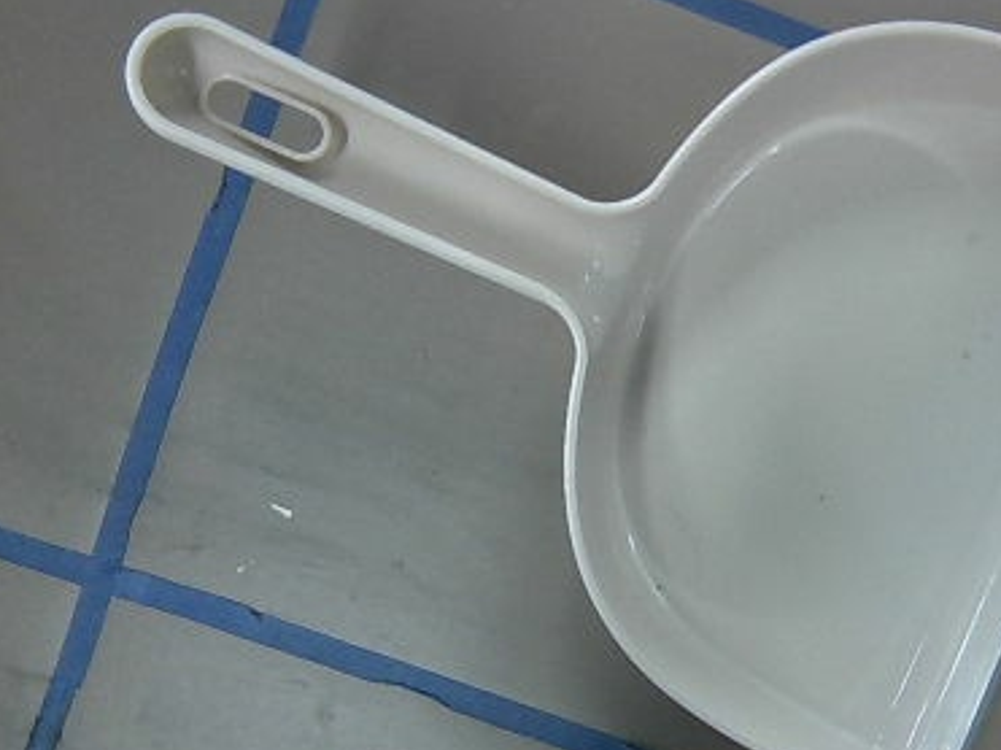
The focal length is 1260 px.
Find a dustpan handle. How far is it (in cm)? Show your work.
Position in the image: (341, 149)
Opposite edges: (129, 50), (615, 278)
Size in pixels = sqrt((615 - 129)**2 + (278 - 50)**2) = 537 px
Actual size ~ 13.0 cm
Depth = focal length * actual size / size in pixels = 1260 * 13.0 / 537 = 30.5 cm
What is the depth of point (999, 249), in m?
0.400
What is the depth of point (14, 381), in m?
0.397
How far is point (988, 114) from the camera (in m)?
0.394
